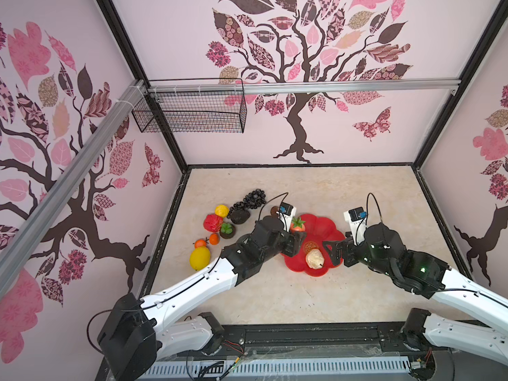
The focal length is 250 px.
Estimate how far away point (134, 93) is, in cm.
83.9
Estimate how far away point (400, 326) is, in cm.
77.2
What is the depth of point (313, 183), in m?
1.17
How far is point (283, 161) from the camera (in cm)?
126.4
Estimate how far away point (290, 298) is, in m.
0.84
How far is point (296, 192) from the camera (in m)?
1.13
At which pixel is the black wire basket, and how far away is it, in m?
(159, 112), 1.002 m
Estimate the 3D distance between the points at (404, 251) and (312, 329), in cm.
43.4
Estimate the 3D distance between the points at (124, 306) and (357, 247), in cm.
49.9
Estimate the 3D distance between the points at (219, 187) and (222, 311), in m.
0.54
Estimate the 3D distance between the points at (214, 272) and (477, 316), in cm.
52.3
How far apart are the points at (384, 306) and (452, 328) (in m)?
0.25
